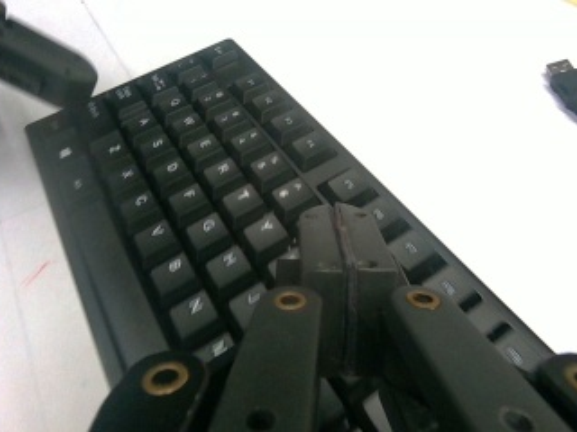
<question>what depth is the point at <217, 218> at
Measure in cm. Round it. Return JSON.</question>
<answer>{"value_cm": 16}</answer>
<question>what depth is the point at <419, 150> at
Measure in cm. Round it. Return JSON.</question>
<answer>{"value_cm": 20}</answer>
<question>what depth is the point at <53, 189> at
Measure in cm. Round it. Return JSON.</question>
<answer>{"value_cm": 18}</answer>
<question>what depth is the point at <320, 83> at
Measure in cm. Round it. Return JSON.</question>
<answer>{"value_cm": 24}</answer>
